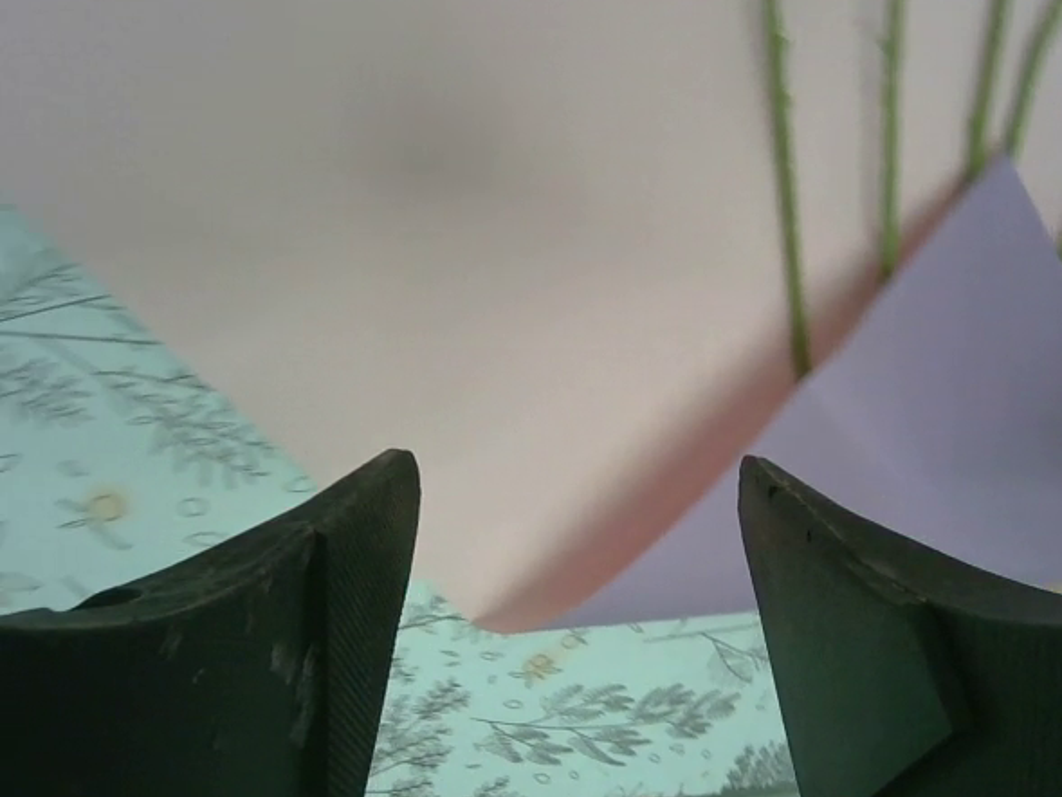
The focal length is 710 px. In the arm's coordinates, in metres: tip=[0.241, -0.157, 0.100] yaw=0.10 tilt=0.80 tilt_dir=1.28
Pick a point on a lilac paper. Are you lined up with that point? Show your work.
Lilac paper: pixel (976, 422)
Going straight down, the gripper lands at: (477, 398)
Error right in the picture ≈ 0.221 m
Error up in the picture ≈ -0.024 m
Picture right, in the arm's axes = (cos(yaw), sin(yaw)) = (cos(0.10), sin(0.10)) = (0.995, 0.100)
Picture up, in the arm's axes = (-sin(yaw), cos(yaw)) = (-0.100, 0.995)
Move = error right × picture right + error up × picture up = 0.221 × (0.995, 0.100) + (-0.024) × (-0.100, 0.995) = (0.222, -0.002) m
Target = tip + move = (0.241, -0.157) + (0.222, -0.002) = (0.463, -0.159) m
Distance to move = √(0.222² + (-0.002)²) = 0.222 m
Lined up (within 0.02 m)? 0.222 ≥ 0.02, so no
